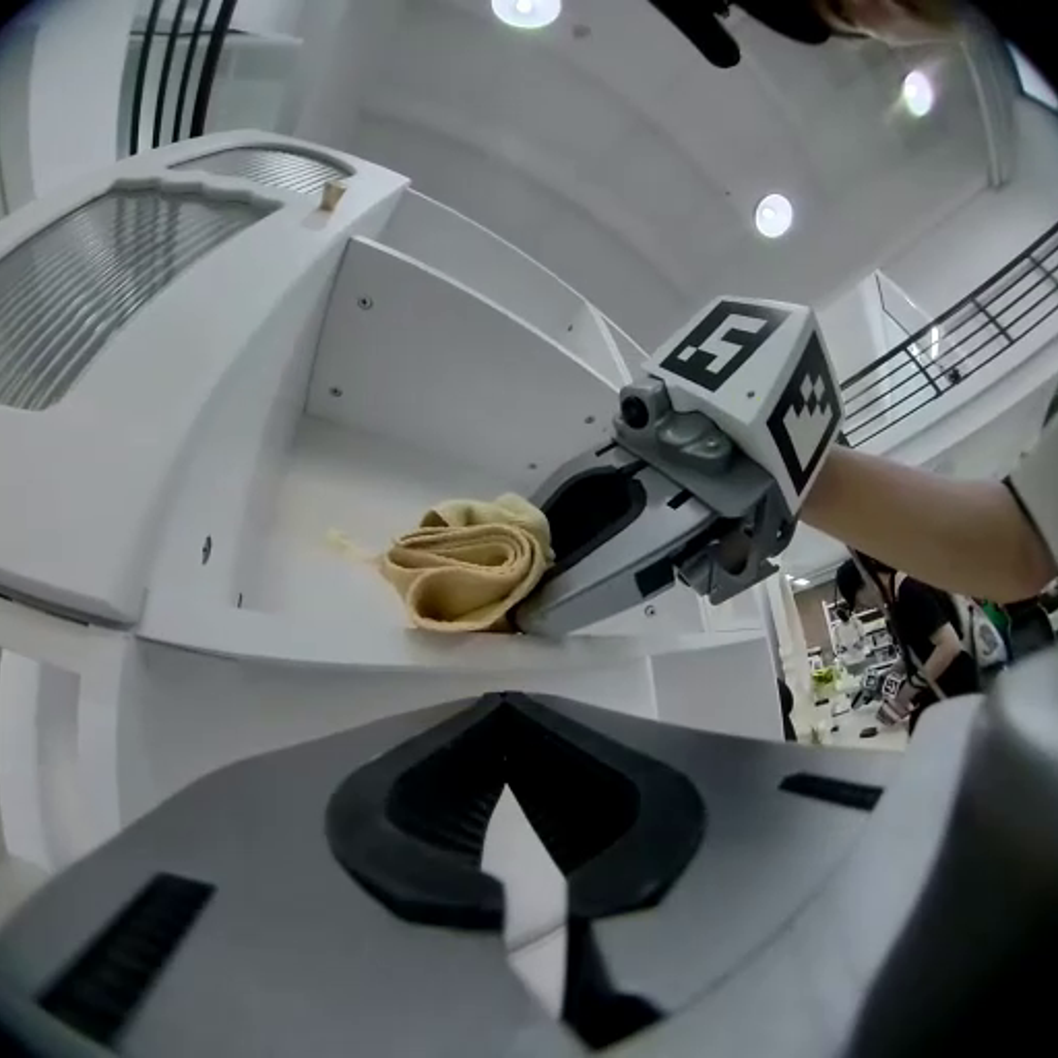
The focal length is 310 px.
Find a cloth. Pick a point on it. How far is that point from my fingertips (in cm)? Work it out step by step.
Where the fingertips would meet: at (517, 676), depth: about 11.0 cm
Cloth: at (468, 563), depth: about 13.1 cm
Forward = object depth - fingertip depth = 13.1 - 11.0 = 2.1 cm
Right of the fingertips: about -2.0 cm
Down from the fingertips: about -4.1 cm
Distance = sqrt(forward^2 + right^2 + down^2) = sqrt(2.1^2 + (-2.0)^2 + (-4.1)^2) = 5.0 cm
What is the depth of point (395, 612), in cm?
34.8
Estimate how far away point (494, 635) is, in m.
0.139
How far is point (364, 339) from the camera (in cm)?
28.8
